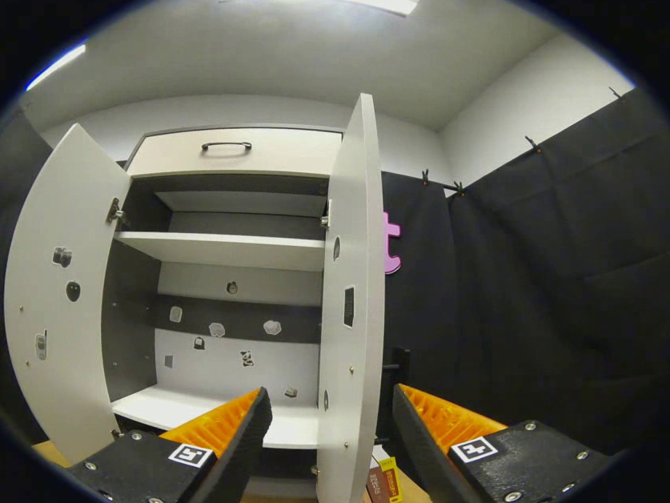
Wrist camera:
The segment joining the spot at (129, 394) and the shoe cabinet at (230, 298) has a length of 0.458 meters.
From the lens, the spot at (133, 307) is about 0.505 meters away.
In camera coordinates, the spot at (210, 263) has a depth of 0.686 meters.
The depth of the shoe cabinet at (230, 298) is 0.699 meters.
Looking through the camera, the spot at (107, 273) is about 0.405 meters away.
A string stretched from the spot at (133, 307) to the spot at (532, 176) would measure 1.442 meters.
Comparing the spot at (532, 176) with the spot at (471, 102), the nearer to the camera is the spot at (532, 176).
